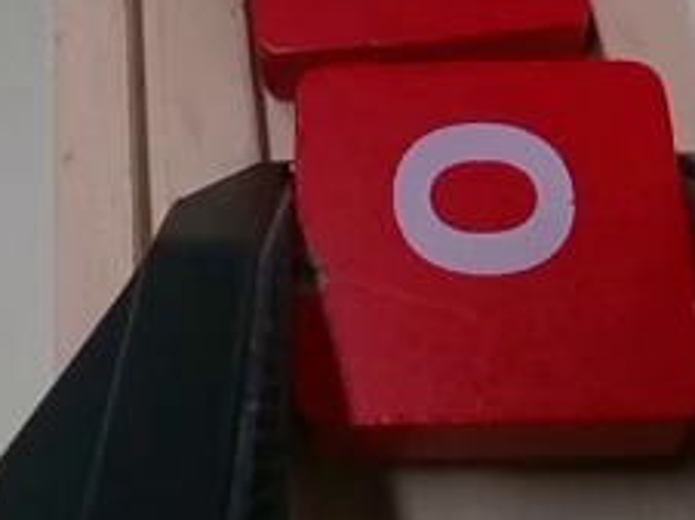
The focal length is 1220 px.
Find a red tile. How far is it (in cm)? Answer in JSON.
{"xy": [490, 210], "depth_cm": 9.2}
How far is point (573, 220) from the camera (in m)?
0.092
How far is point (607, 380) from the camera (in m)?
0.085
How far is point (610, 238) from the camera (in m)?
0.091
